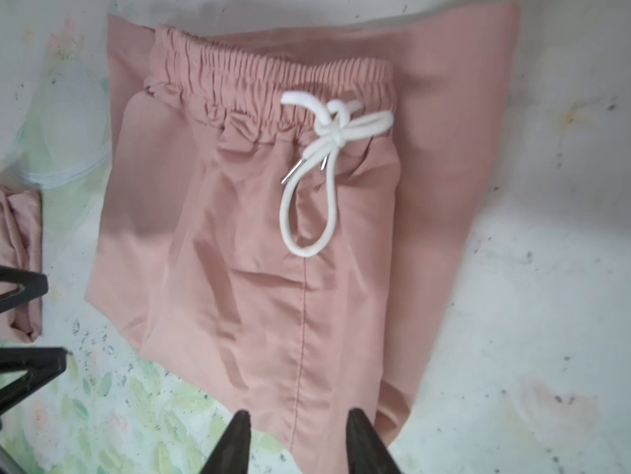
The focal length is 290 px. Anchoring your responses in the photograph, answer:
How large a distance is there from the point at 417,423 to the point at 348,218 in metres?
0.14

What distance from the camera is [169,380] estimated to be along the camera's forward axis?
0.27 metres

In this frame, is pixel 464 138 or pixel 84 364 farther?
pixel 84 364

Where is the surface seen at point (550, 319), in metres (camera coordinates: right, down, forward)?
(0.128, 0.043, 0.164)

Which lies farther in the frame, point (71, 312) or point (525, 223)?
point (71, 312)

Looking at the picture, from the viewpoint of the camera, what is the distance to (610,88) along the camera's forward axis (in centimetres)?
16.0

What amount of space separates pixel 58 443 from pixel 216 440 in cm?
28.5

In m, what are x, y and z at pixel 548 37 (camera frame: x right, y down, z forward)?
(0.123, -0.099, 0.170)

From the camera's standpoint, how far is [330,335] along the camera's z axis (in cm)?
16.7

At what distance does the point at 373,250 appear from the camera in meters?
0.15

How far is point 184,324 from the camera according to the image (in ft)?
0.61

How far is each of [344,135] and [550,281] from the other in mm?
134

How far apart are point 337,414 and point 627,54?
0.735 ft

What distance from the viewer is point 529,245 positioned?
16.9 cm

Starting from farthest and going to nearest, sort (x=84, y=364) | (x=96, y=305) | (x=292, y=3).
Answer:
(x=84, y=364)
(x=96, y=305)
(x=292, y=3)

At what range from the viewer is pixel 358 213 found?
15.5 cm

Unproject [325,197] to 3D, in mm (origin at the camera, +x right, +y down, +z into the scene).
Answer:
(5, -20, 169)

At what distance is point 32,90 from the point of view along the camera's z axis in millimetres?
378

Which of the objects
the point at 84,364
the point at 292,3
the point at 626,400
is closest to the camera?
the point at 626,400

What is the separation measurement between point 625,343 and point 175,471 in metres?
0.36

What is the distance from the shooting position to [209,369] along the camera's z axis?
189 mm

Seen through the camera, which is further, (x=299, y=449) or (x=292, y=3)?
(x=292, y=3)

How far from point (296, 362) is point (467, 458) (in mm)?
120
